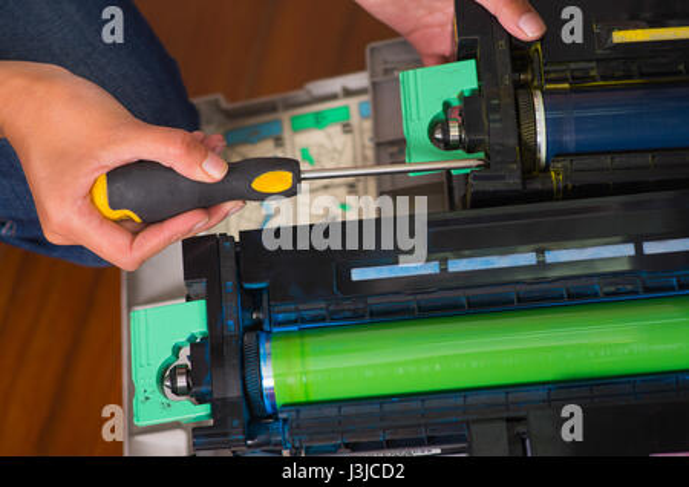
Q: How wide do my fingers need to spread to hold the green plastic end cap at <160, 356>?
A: 0.038 m.
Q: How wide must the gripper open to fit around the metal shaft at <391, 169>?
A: 0.005 m.
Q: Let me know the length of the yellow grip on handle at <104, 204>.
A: 0.030 m.
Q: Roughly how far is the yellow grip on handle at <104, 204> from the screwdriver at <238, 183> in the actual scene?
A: 0.073 m.
